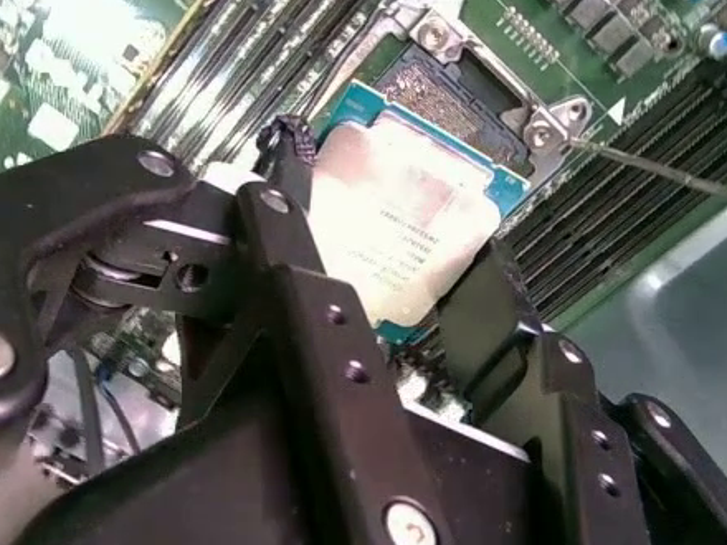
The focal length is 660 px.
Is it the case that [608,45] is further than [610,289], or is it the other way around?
[610,289]

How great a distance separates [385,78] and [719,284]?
0.126 metres

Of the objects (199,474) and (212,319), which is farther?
(212,319)

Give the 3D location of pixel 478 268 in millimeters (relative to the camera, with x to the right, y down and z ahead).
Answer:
(27, -1, 155)

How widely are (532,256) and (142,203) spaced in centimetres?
16.3

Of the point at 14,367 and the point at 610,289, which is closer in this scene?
the point at 14,367

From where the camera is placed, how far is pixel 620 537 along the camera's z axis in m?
0.081

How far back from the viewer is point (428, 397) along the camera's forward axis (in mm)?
248

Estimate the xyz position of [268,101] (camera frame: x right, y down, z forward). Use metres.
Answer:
(-0.030, -0.054, 0.204)

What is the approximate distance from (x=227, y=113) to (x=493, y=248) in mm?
101

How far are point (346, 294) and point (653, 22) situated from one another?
0.502 feet

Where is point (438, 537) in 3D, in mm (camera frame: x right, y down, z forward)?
(7, 26, 65)

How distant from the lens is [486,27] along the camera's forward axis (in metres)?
0.195

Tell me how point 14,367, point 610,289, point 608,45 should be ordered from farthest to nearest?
1. point 610,289
2. point 608,45
3. point 14,367

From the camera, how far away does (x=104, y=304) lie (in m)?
0.102

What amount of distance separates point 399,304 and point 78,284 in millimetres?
81

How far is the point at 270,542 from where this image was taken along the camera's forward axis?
0.208 ft

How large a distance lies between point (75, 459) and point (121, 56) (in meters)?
0.187

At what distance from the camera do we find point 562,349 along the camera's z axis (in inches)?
5.04

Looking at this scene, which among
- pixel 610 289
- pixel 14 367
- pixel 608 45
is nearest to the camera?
pixel 14 367

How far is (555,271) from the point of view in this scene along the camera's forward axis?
23.5 centimetres

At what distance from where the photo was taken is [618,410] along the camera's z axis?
123mm

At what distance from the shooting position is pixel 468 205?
148 mm
